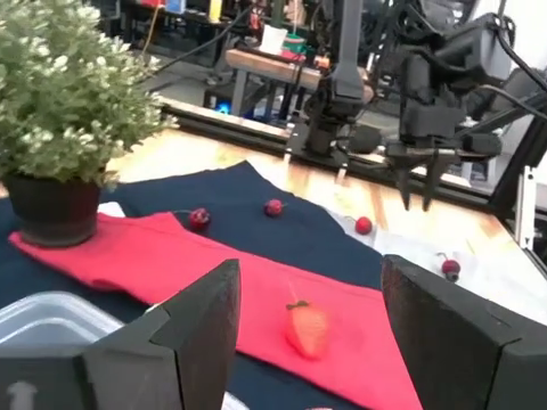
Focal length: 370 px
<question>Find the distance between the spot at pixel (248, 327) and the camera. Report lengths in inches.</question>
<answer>Roughly 12.3 in</answer>
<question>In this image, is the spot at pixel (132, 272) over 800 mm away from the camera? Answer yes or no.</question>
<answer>No</answer>
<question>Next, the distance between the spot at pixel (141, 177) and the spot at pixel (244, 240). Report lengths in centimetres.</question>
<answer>Roughly 19.1 cm</answer>
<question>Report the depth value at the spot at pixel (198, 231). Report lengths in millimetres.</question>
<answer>Roughly 426 mm</answer>
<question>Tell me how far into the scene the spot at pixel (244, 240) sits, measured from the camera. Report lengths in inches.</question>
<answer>Roughly 17.0 in</answer>
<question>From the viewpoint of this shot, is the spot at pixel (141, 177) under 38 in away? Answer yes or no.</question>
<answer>Yes</answer>
